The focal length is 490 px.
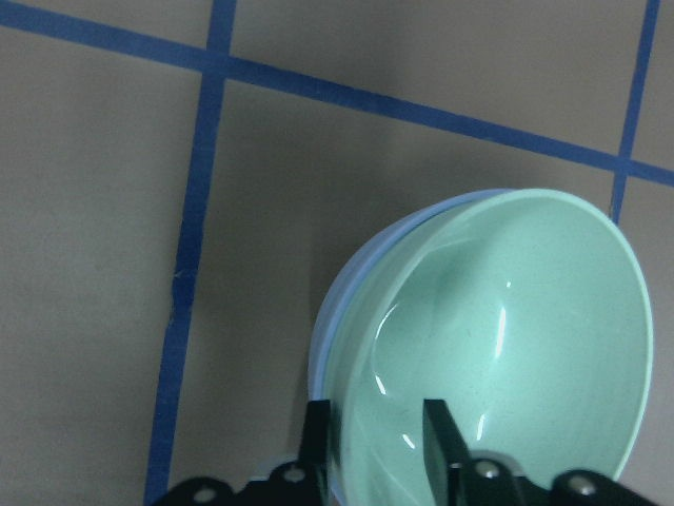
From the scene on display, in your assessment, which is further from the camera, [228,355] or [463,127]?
[463,127]

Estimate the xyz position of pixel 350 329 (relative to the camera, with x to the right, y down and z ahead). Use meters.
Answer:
(0.004, 0.025, 0.166)

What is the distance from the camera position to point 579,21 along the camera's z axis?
0.272 meters

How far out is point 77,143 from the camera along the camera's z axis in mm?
200

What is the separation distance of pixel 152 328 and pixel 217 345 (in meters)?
0.030

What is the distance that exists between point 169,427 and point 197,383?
0.94 inches

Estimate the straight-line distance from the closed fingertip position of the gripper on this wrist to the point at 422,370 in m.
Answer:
0.091

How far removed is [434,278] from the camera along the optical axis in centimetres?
23.9

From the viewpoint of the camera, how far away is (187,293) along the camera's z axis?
22.1 cm

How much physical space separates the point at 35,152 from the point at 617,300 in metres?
0.250

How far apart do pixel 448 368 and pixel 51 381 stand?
183mm

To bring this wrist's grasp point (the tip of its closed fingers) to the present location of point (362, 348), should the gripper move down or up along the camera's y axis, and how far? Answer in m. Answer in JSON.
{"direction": "up", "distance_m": 0.028}

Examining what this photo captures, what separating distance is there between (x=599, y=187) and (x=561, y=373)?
0.401ft

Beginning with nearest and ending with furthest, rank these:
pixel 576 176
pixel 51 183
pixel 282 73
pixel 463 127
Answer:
1. pixel 51 183
2. pixel 282 73
3. pixel 463 127
4. pixel 576 176

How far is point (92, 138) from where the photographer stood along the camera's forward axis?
0.661ft

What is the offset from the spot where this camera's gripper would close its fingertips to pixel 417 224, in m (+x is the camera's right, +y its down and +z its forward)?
(0.017, -0.069, 0.022)

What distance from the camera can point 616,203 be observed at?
295 mm

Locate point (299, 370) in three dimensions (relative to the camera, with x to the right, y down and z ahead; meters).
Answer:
(-0.020, 0.057, 0.242)

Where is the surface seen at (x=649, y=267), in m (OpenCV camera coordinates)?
(0.197, 0.008, 0.310)

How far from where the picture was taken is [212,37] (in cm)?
21.2

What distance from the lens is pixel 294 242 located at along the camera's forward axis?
0.233 m

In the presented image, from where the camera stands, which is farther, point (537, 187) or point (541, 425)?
point (537, 187)

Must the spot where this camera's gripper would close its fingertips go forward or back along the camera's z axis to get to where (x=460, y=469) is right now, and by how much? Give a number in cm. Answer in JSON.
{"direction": "back", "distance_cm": 4.4}

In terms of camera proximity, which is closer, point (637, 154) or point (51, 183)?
point (51, 183)

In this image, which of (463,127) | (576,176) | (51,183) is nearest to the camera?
(51,183)

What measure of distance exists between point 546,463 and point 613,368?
0.053m

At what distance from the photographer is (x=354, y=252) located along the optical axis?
24.3 centimetres
